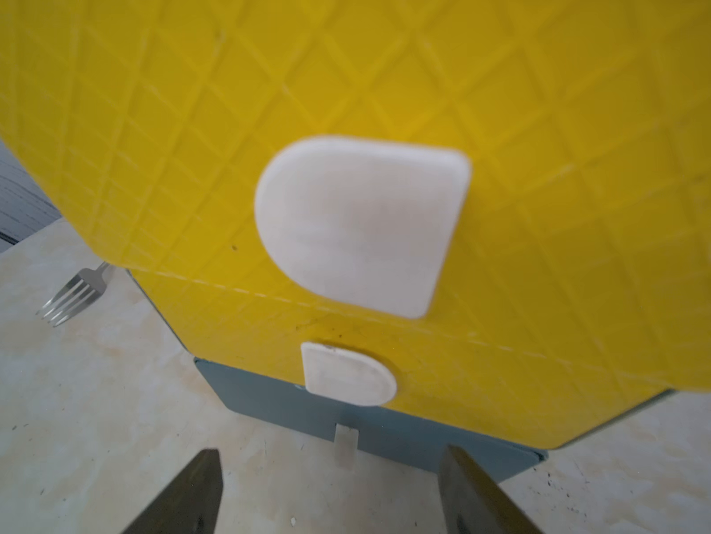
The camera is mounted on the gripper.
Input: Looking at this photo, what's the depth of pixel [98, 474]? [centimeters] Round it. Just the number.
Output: 18
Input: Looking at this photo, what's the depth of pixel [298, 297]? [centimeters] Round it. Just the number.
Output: 8
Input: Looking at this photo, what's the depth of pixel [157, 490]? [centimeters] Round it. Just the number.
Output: 18
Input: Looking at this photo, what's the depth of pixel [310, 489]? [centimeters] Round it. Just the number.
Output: 18
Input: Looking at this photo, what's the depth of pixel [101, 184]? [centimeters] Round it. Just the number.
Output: 7
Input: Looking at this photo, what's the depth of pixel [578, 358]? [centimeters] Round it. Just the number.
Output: 8
